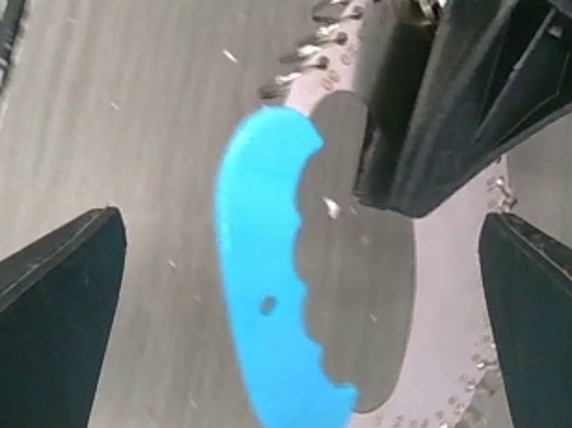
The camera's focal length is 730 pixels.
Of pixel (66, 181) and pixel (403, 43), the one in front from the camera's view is pixel (403, 43).
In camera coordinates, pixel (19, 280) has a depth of 10.6 cm.
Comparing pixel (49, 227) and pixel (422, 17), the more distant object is pixel (49, 227).
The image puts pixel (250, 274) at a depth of 21.5 cm.
